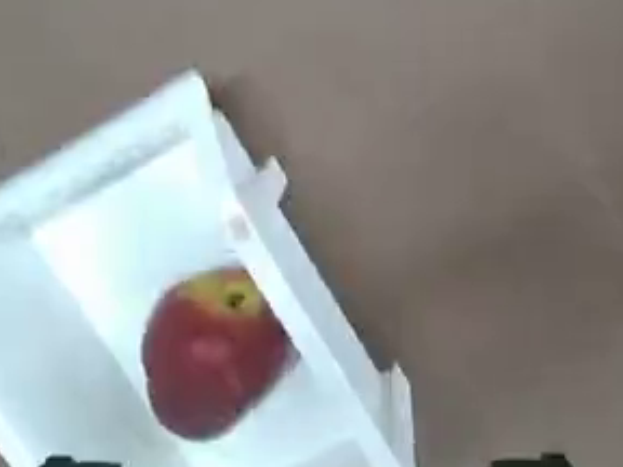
### Is the surface at (258,366) more than 0.8 metres from where the picture was taken?
No.

### distance camera the surface at (412,407)
0.479 metres.

### Is the surface at (61,202) set back farther from the camera than the surface at (347,396)?
Yes.

### Could you work out the distance between the surface at (74,297) and the surface at (27,9)?
0.156 metres.

### Guess how far the surface at (130,353) is from the lens.
0.482 metres.

### distance camera the surface at (27,9)
0.436 metres.

